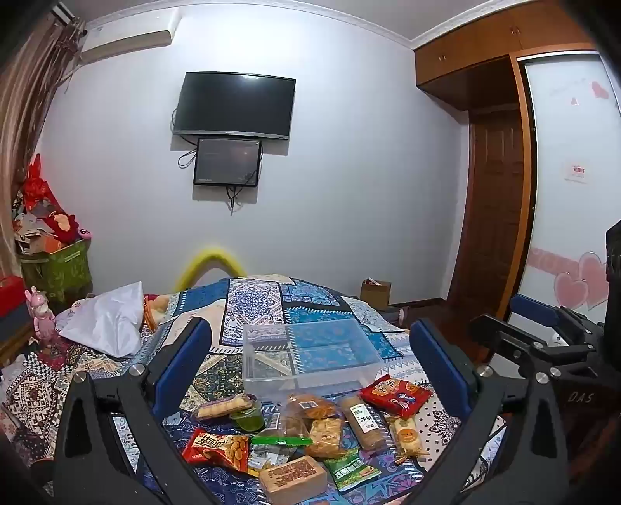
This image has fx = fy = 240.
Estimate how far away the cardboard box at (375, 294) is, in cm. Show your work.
Actual span ~ 19.7 cm
Edges: (360, 293), (389, 296)
Apparent span = sqrt((389 - 360)**2 + (296 - 293)**2) = 29 px
Depth = focal length * actual span / apparent span = 240 * 19.7 / 29 = 163.0 cm
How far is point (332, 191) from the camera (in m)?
1.581
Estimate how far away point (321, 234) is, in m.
1.632
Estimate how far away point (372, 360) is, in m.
0.431
